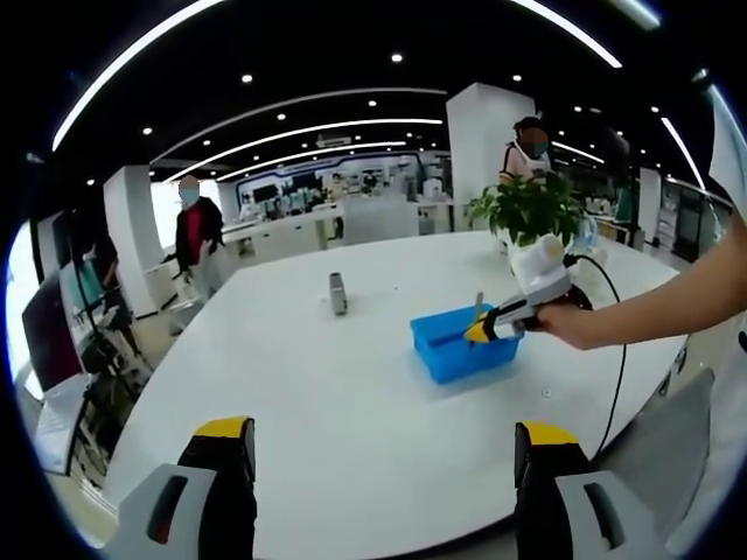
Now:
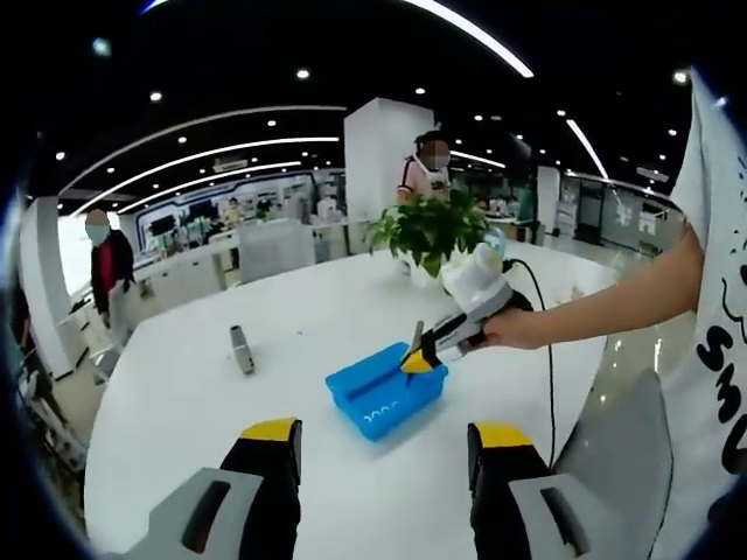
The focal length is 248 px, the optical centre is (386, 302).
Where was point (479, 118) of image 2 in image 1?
[578, 109]
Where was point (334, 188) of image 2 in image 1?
[440, 170]
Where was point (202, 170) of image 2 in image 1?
[304, 145]
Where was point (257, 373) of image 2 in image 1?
[349, 315]
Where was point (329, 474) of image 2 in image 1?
[392, 405]
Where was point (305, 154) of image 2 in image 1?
[409, 135]
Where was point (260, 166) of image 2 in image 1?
[364, 144]
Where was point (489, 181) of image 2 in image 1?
[594, 179]
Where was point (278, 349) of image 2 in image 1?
[372, 299]
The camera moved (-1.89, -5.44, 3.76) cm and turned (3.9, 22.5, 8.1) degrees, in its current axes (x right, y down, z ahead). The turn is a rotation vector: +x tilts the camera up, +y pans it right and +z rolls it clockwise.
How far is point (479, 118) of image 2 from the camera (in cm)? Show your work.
Same point in image 1: (578, 109)
Lens distortion: too large to triangulate
Estimated depth ≈ 301.1 cm
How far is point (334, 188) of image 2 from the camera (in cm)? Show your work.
Same point in image 1: (440, 170)
Lens distortion: too large to triangulate
Estimated depth ≈ 503.3 cm
